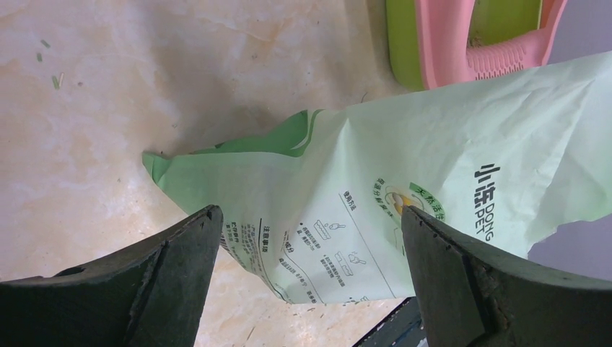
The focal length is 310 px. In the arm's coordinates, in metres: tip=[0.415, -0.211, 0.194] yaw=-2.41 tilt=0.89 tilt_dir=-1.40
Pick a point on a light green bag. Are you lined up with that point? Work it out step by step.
Light green bag: pixel (485, 151)
Spot straight below the gripper: (246, 186)
Offset right in the image ≈ 0.078 m
Offset up in the image ≈ 0.030 m
Image right, in the arm's axes = (cos(yaw), sin(yaw)) = (cos(-2.41), sin(-2.41)) = (-0.744, -0.668)
Image up, in the arm's axes = (-sin(yaw), cos(yaw)) = (0.668, -0.744)
Move = offset right × image right + offset up × image up = 0.078 × (-0.744, -0.668) + 0.030 × (0.668, -0.744) = (-0.038, -0.074) m
Goal = tip + move = (0.415, -0.211) + (-0.038, -0.074) = (0.377, -0.285) m
Distance to move = √((-0.038)² + (-0.074)²) = 0.083 m
Lined up (within 0.02 m)? 0.083 ≥ 0.02, so no
